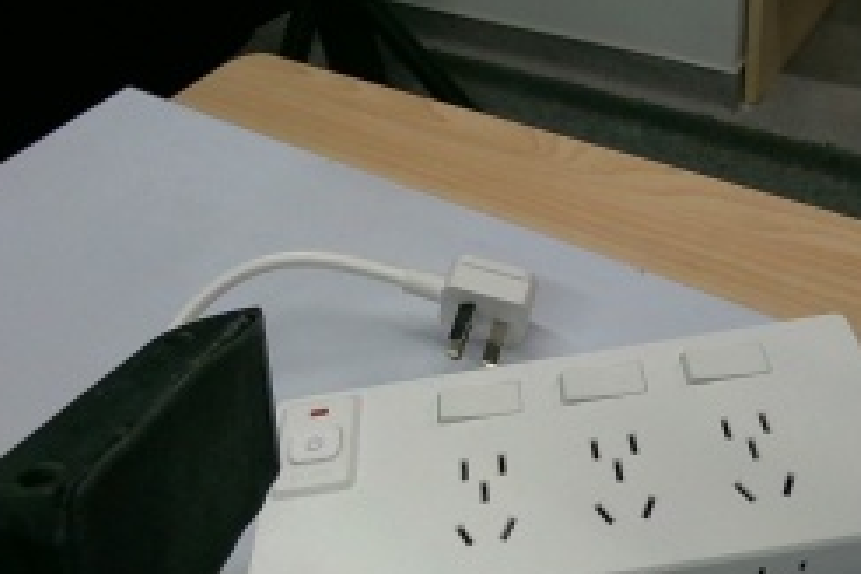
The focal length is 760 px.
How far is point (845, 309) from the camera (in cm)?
34.0
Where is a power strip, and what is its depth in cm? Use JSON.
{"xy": [687, 470], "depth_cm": 24.2}
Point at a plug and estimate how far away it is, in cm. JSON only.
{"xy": [491, 288], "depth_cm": 29.5}
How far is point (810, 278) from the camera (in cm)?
35.5
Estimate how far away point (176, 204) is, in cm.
42.3
